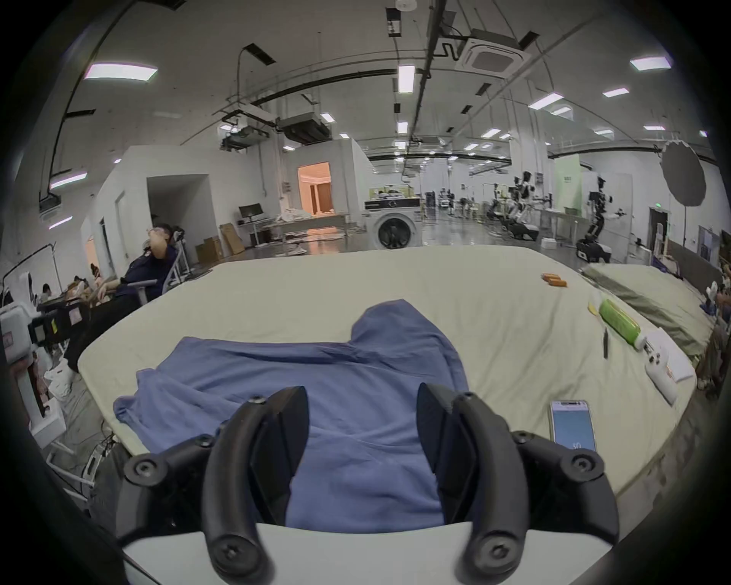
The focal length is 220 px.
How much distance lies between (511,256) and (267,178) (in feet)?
24.090

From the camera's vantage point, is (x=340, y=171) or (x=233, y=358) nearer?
(x=233, y=358)

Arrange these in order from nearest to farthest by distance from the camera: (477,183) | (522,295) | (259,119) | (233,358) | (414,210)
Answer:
(233,358)
(522,295)
(414,210)
(259,119)
(477,183)

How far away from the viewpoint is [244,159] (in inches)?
209.19

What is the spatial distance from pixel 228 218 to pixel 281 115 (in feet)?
12.624

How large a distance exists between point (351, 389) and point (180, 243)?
519.7cm

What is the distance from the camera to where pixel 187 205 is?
14.665 ft

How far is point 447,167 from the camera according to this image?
711.0cm

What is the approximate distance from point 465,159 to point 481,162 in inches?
26.11

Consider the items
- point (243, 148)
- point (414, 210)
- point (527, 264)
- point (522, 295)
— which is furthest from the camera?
point (243, 148)

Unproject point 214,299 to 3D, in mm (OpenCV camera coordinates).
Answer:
(-572, 26, 695)

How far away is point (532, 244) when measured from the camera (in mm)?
3546

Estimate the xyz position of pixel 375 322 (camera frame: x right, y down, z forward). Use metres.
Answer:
(0.020, 0.062, 0.458)

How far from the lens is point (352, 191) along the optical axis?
21.675 ft

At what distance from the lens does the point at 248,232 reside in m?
5.822

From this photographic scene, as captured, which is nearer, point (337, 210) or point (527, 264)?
point (527, 264)

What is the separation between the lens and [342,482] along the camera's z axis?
174 mm

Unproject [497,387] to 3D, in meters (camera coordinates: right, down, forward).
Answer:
(0.200, 0.144, 0.270)

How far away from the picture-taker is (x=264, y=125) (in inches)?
192.82

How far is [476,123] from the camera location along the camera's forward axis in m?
6.224

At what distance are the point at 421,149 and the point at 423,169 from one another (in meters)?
0.990

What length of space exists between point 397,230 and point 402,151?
740.8cm

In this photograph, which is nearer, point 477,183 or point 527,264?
point 527,264
